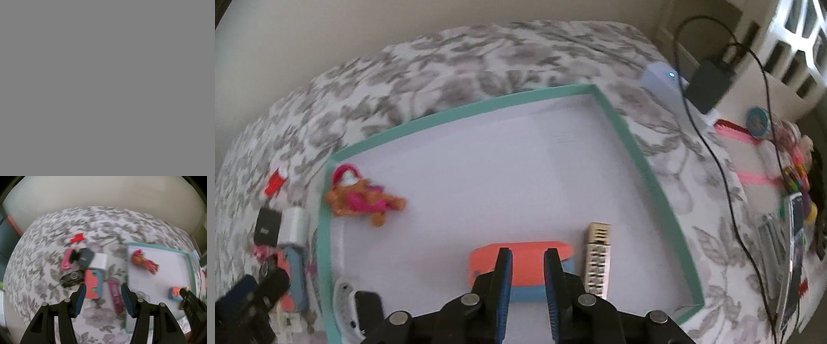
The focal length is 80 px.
the surface at (134,223) distance from lens ... 282 mm.
the magenta bar seen at (115,297) depth (from camera) ... 169 mm.
nearer the camera, the red tube seen at (77,238) or the black box seen at (72,278) ... The black box.
camera-to-dark grey square block seen at (86,258) distance ... 180 mm.
depth reading for the white block seen at (100,261) ... 191 mm.
estimated 3D distance, the white block seen at (100,261) to the magenta bar seen at (115,297) ... 93 mm.
the surface at (140,218) depth (from camera) ... 298 mm.
